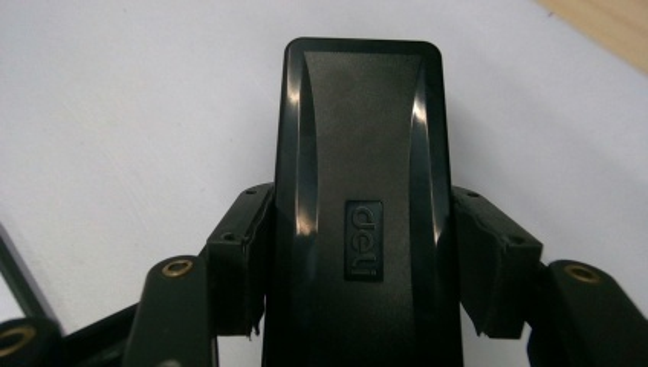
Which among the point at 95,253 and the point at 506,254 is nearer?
the point at 506,254

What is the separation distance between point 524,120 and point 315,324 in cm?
13.5

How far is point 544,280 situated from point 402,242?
0.090 feet

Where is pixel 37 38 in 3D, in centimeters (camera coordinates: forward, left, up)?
(17.4, 15.0, 7.6)

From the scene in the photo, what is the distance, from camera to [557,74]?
0.16 meters

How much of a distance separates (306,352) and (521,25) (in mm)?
182

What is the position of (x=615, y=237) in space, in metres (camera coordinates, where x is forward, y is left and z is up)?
(0.132, -0.117, -0.022)

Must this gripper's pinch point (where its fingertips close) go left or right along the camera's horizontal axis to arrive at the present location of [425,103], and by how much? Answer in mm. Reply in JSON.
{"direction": "right", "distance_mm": 18}

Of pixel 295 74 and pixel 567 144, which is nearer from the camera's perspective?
pixel 295 74

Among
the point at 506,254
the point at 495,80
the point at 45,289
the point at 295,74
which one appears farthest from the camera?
the point at 495,80

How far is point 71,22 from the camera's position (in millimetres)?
176

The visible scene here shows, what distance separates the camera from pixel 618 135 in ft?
0.48

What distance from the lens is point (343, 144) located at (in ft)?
0.27

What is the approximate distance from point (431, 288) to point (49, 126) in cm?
18.2

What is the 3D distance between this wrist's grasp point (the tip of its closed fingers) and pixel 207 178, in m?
0.07

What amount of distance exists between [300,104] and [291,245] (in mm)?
36

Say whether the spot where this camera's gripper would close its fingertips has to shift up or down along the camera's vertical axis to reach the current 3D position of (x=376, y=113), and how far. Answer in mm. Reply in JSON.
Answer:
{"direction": "up", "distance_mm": 24}

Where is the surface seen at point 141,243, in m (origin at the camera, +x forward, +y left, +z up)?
(0.137, 0.075, -0.025)

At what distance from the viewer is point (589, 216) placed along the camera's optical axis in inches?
5.31

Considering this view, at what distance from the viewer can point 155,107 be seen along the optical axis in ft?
0.52

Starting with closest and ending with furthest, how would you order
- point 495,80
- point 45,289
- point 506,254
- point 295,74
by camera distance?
point 506,254 → point 295,74 → point 45,289 → point 495,80

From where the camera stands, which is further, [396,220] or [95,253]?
[95,253]

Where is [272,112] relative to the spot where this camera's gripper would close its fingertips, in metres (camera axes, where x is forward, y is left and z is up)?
(0.042, 0.032, 0.040)

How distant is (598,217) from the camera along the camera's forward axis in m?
0.13

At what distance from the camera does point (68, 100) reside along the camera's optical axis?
0.16 meters

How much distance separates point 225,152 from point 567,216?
0.483 feet

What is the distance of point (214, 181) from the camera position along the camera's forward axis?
0.14 metres
